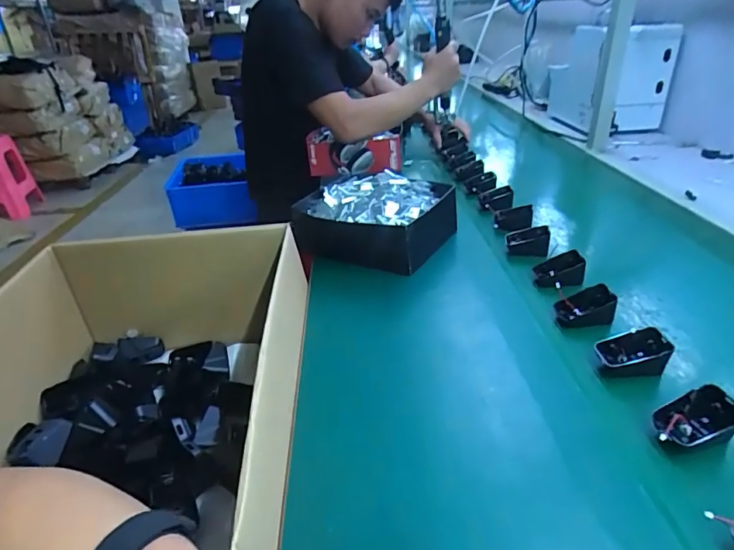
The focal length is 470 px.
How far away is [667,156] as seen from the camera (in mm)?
1204

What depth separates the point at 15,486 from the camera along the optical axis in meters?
0.277

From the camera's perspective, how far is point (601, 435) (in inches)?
17.60

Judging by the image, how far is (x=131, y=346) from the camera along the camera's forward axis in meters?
0.771

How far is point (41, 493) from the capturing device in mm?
278

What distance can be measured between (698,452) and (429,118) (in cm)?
109.0

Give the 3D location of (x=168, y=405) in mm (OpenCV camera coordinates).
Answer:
(-272, 179, 647)

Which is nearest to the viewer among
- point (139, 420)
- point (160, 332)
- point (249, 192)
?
point (139, 420)

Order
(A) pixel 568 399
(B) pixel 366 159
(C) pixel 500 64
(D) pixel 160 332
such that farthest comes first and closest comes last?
(C) pixel 500 64
(B) pixel 366 159
(D) pixel 160 332
(A) pixel 568 399

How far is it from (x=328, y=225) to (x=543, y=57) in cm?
154.2

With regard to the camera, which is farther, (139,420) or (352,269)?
(352,269)

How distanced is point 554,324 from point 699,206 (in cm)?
55.8

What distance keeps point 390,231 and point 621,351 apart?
33.9cm

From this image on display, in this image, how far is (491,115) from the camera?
6.743 feet

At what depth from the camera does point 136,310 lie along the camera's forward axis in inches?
31.13

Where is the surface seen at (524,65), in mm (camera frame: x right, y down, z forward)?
(607, -810, 1821)

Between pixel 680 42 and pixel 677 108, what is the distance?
17.7cm

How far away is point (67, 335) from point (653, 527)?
1.096 m

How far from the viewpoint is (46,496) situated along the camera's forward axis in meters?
0.277

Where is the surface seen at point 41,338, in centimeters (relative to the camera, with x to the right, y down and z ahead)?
(-70.6, 13.8, 102.0)

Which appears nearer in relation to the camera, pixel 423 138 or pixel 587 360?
pixel 587 360

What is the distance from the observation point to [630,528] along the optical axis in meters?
0.363

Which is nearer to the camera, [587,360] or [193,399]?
[587,360]
